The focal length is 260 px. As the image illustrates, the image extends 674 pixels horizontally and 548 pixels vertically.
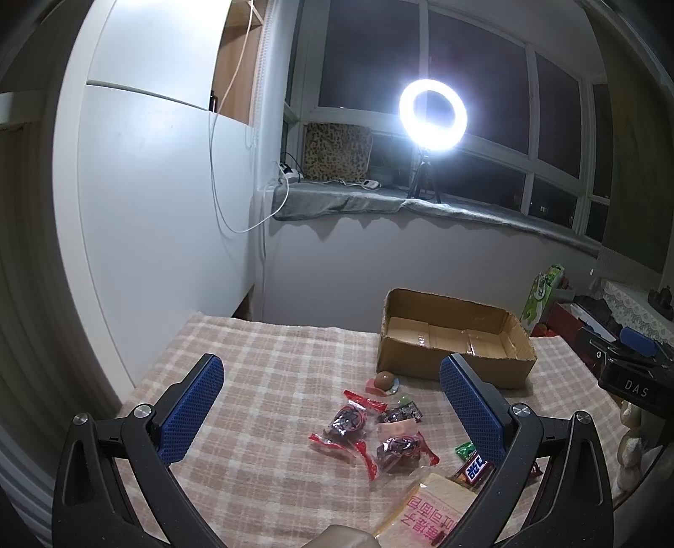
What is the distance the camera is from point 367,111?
1.233 metres

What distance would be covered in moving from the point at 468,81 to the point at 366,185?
3.576ft

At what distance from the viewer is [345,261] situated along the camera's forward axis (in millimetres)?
838

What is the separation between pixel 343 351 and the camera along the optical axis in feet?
1.315

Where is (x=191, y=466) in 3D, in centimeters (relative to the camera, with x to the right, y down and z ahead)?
(-14.6, 19.4, 19.0)

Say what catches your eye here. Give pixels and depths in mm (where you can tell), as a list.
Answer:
- brown jelly cup (383, 382): 329 mm
- white cabinet (160, 211): 322 mm
- bread pack (426, 510)

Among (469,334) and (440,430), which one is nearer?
(440,430)

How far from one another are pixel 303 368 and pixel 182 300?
0.256 m

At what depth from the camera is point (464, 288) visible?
2.816 feet

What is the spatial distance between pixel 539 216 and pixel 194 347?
84.09 inches

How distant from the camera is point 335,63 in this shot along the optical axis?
1.139 meters

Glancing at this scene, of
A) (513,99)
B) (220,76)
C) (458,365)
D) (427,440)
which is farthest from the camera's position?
(513,99)

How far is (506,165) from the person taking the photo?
1.322 meters

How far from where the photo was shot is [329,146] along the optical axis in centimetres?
129.0

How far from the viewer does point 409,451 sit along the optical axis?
8.31 inches

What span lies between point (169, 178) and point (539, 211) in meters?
2.122

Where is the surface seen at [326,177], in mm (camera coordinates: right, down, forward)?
(-28, -551, 1317)

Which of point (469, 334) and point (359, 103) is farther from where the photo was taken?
point (359, 103)
